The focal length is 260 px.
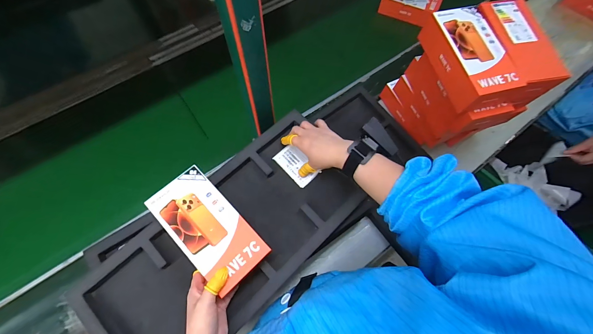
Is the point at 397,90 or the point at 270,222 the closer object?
the point at 270,222

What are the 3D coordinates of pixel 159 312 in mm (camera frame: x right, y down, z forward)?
(-217, 229, 407)

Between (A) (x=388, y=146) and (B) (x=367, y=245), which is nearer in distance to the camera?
(A) (x=388, y=146)

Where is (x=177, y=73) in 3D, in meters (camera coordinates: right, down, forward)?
(-0.585, -0.461, 1.273)

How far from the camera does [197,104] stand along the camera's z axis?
705 millimetres

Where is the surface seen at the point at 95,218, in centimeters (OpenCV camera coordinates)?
(-56.5, 14.4, 72.5)

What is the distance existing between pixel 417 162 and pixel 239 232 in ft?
0.899

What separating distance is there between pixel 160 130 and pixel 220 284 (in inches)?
21.07

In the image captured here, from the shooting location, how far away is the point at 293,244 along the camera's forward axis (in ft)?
1.488

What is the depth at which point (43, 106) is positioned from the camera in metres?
0.716

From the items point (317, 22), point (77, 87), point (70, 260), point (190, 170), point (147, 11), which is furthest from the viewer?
point (147, 11)

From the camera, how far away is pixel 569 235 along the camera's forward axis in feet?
0.767

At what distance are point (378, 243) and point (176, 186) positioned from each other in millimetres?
447

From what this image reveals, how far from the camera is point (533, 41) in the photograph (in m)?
0.445

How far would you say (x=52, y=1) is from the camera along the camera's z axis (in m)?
0.981

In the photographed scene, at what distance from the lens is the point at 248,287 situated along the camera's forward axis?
0.404m

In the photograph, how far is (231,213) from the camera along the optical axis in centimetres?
38.7

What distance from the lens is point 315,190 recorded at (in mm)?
485

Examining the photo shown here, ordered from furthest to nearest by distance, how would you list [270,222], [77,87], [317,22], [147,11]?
1. [147,11]
2. [317,22]
3. [77,87]
4. [270,222]

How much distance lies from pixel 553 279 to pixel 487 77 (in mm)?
353

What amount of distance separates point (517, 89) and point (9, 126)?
1165 millimetres

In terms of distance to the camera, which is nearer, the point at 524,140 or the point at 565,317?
the point at 565,317

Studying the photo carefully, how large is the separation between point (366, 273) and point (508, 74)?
0.404 metres
